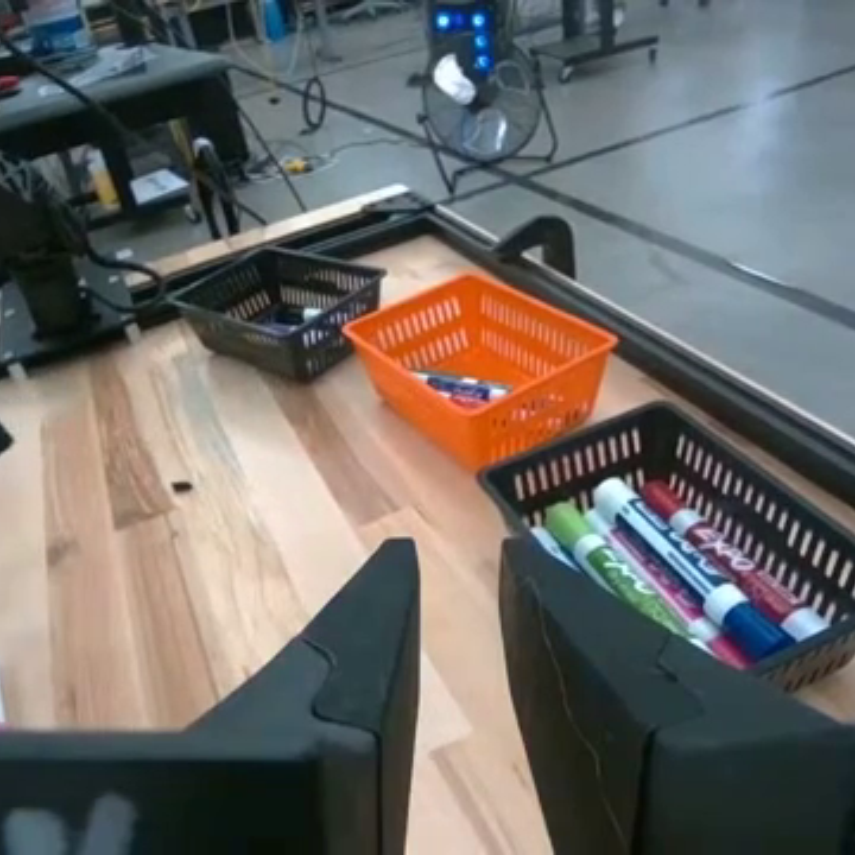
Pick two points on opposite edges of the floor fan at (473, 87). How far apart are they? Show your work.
True size ~ 54.1 cm
Edges: (424, 104), (538, 65)
Size in the image = sqrt((538 - 424)**2 + (104 - 65)**2) = 120 px
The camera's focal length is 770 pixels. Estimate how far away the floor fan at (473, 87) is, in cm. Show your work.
Distance = focal length * true size / size in the image = 770 * 54.1 / 120 = 347.1 cm
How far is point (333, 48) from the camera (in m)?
5.394
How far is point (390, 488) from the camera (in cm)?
46.6
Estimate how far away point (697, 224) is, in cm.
273.1
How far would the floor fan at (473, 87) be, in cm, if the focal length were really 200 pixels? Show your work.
Distance = focal length * true size / size in the image = 200 * 54.1 / 120 = 90.2 cm
